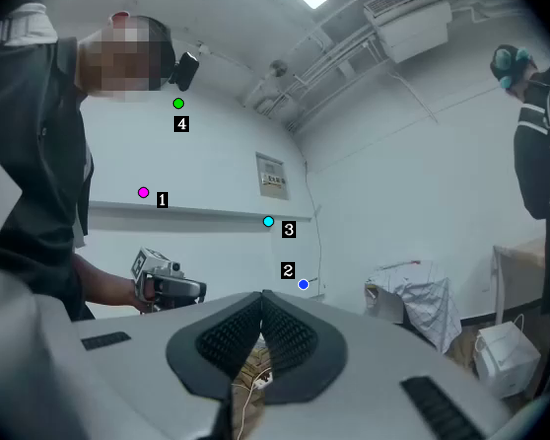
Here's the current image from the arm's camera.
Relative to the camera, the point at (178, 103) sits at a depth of 109.5 cm.
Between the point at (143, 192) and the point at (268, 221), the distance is 123.1 cm.
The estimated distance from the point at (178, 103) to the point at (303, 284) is 240.0 cm.
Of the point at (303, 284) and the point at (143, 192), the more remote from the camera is the point at (303, 284).
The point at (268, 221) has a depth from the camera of 168.9 cm.
